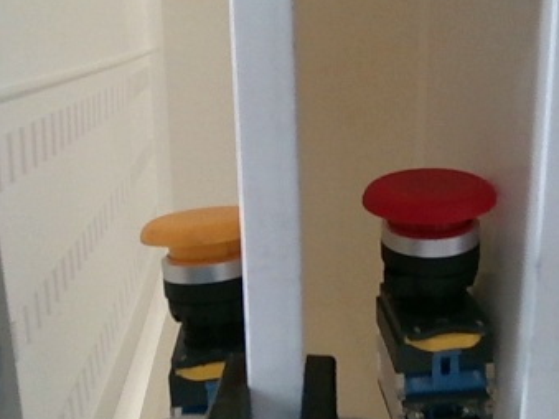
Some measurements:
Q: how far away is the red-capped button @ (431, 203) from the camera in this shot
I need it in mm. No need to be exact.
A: 177 millimetres
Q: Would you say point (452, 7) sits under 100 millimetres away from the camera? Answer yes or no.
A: No
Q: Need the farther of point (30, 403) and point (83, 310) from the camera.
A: Point (83, 310)
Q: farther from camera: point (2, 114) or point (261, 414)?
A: Point (2, 114)
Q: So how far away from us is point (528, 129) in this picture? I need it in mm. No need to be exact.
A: 144 millimetres
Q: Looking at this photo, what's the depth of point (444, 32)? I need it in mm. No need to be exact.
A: 213 millimetres
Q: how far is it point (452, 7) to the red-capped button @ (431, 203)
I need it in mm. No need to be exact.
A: 70 millimetres
